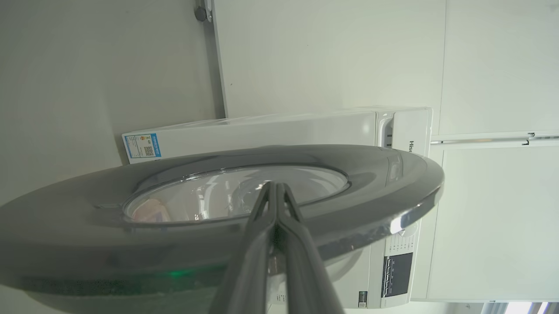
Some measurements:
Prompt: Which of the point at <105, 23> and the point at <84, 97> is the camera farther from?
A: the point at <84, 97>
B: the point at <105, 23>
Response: B

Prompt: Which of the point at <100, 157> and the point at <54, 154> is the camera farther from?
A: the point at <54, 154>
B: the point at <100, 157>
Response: B

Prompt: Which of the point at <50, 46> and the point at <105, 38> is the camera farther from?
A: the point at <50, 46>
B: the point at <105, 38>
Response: B

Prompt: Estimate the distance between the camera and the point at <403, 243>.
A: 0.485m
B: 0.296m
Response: A

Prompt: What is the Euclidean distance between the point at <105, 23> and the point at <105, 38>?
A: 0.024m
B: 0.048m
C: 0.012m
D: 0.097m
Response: B

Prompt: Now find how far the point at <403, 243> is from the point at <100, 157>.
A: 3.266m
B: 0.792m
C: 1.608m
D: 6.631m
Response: B

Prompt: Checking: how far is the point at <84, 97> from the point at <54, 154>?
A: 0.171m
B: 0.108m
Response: A

